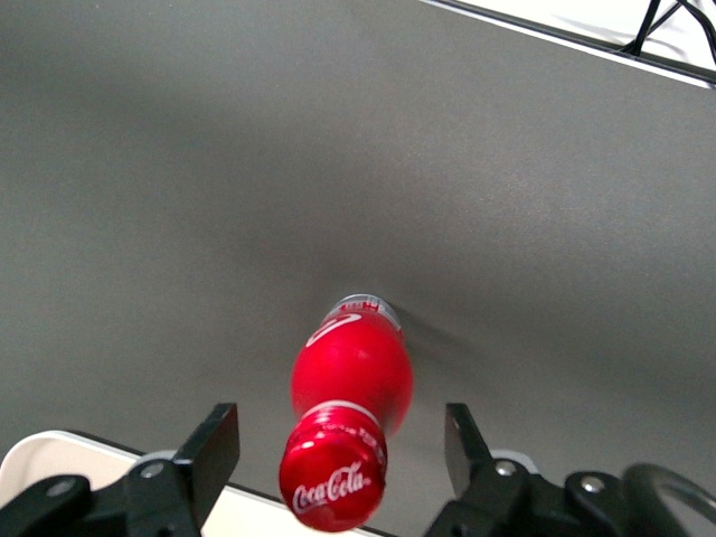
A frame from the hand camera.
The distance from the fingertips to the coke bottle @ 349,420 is 0.04 meters.
